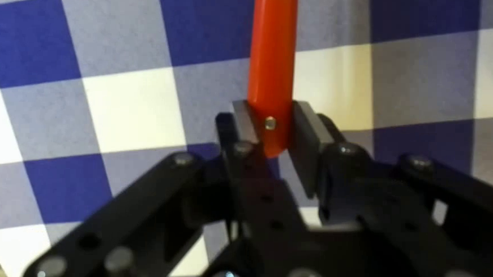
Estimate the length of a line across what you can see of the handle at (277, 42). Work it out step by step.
True size ≈ 1.6 cm
Opposite edges: (251, 41), (294, 44)
Size in the image = √((294 − 251)² + (44 − 41)²) = 43 px
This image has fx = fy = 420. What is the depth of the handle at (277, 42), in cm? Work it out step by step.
Distance from the camera = focal length × true size ÷ size in the image = 420 × 1.6 ÷ 43 = 15.6 cm
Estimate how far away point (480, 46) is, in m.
0.178
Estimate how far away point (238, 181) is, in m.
0.107
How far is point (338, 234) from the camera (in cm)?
9.5
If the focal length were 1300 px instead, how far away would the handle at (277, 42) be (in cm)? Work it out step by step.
Distance from the camera = focal length × true size ÷ size in the image = 1300 × 1.6 ÷ 43 = 48.4 cm
